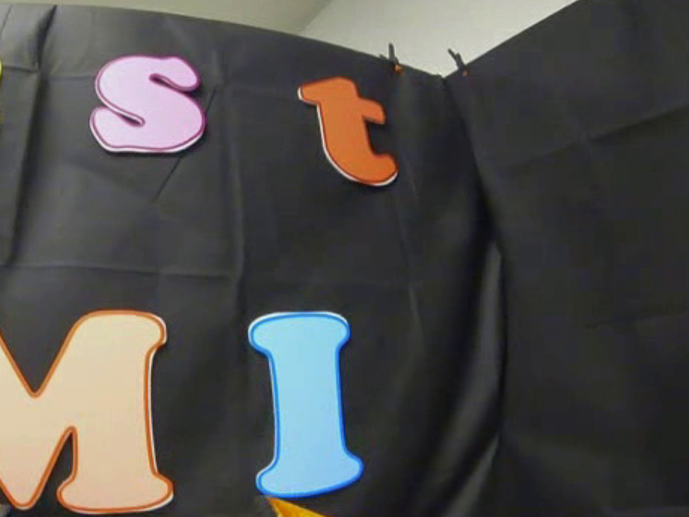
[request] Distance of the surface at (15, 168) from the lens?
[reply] 22.6 in
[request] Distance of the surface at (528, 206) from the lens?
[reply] 38.3 in
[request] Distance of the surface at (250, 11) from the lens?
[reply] 95.2 in
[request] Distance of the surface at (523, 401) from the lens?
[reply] 32.4 in
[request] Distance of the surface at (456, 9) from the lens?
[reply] 66.6 in
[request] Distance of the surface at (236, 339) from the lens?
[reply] 25.3 in
